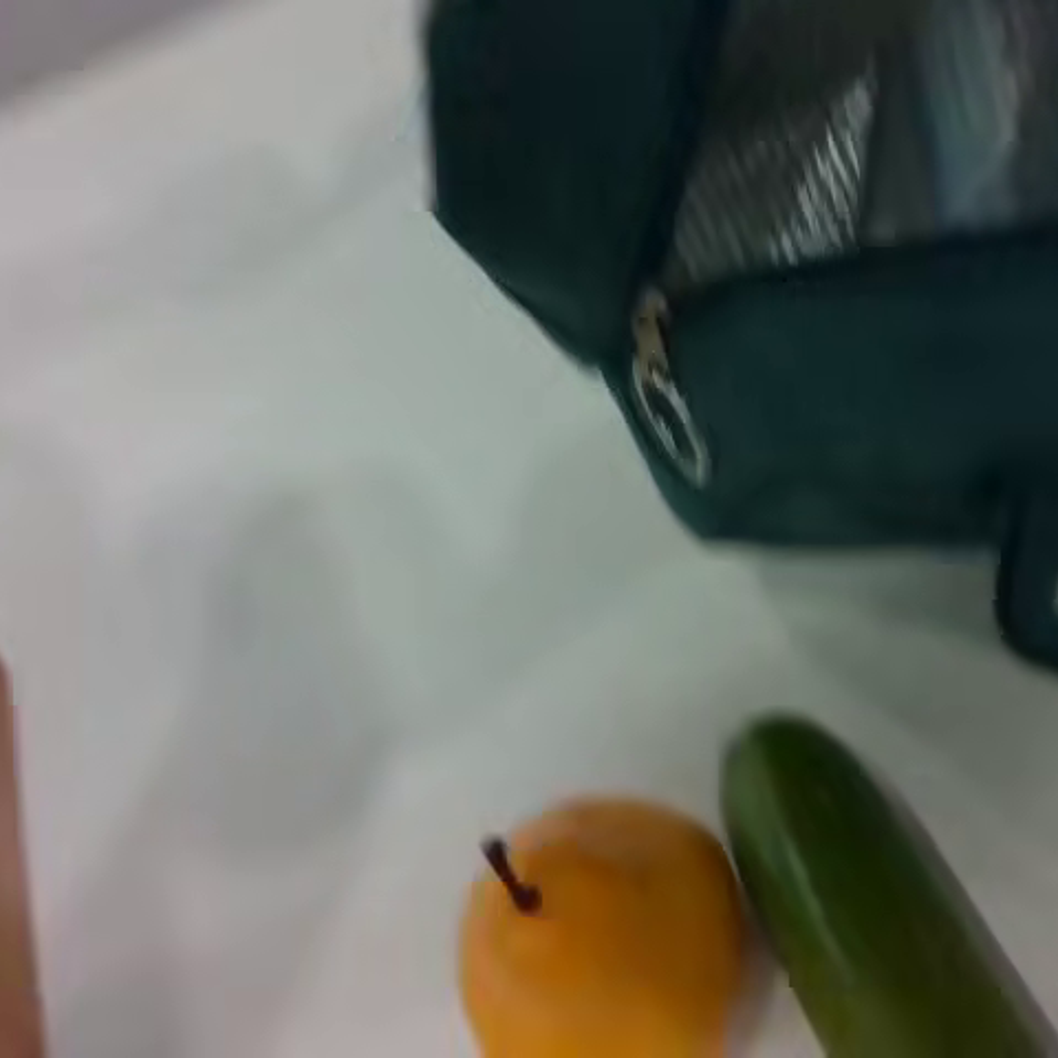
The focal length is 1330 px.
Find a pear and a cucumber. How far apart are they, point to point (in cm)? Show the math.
Pear: at (600, 940), depth ≈ 30.7 cm
Cucumber: at (869, 904), depth ≈ 32.5 cm
Offset in the image plane ≈ 6.4 cm
Depth offset = 32.5 − 30.7 = 1.8 cm
Straight-line distance = √(offset in the image plane² + depth offset²) = √(6.4² + 1.8²) = 6.6 cm
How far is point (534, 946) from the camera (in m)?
0.304
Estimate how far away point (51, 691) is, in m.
0.479
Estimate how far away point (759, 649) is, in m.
0.418
